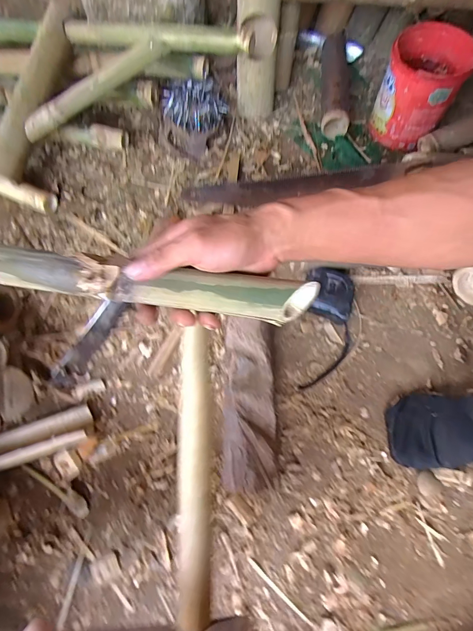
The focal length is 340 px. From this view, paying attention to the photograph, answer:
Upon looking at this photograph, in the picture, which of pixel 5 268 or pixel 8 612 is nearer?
pixel 5 268

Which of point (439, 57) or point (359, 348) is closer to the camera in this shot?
point (359, 348)

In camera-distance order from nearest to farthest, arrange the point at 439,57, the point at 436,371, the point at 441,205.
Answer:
the point at 441,205 → the point at 436,371 → the point at 439,57

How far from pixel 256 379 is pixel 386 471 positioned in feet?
0.721

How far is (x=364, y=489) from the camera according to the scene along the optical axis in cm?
46.4

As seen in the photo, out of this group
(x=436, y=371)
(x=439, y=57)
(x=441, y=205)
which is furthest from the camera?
(x=439, y=57)

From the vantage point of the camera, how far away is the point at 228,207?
0.624 m

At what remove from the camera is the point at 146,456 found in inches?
18.80

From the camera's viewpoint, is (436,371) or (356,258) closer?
(356,258)

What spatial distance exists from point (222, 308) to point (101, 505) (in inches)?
14.19

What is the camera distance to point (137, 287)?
0.280 metres

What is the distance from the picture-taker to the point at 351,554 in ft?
1.432

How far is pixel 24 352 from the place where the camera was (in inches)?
20.95

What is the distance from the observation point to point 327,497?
458 millimetres

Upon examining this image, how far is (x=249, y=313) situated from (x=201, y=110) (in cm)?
53.2

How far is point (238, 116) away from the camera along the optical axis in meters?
0.717

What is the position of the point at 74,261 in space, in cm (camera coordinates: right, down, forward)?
(-13.1, -4.4, 27.5)

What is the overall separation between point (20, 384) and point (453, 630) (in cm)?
65.3

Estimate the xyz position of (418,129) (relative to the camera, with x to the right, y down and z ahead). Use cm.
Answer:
(35.5, -36.1, 66.1)

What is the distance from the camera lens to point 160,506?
1.498 feet

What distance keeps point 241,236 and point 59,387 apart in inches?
16.35

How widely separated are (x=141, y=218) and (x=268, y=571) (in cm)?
59.8

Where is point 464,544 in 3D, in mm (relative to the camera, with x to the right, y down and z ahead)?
(295, 296, 440)
